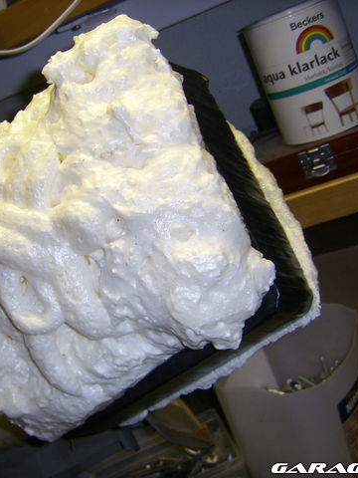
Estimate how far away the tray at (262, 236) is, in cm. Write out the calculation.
Opposite edges: (186, 66), (84, 437)
Actual span ~ 27.8 cm
Apparent span = sqrt((186 - 84)**2 + (437 - 66)**2) = 385 px
Focal length ~ 640 px
Distance from the camera = focal length * actual span / apparent span = 640 * 27.8 / 385 = 46.2 cm
